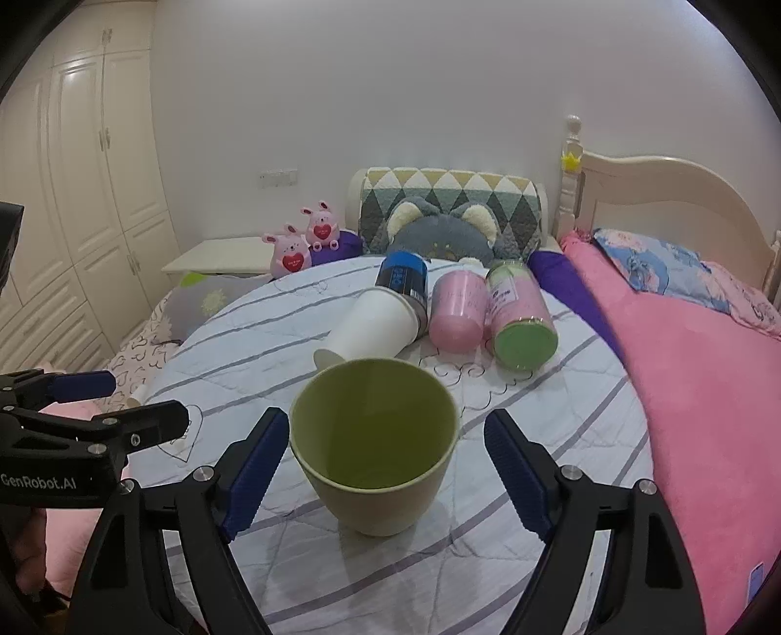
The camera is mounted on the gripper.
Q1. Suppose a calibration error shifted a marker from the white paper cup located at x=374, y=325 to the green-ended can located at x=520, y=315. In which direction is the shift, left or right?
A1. right

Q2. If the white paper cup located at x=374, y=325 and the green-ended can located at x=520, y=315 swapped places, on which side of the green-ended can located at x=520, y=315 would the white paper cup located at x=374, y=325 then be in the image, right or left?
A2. right

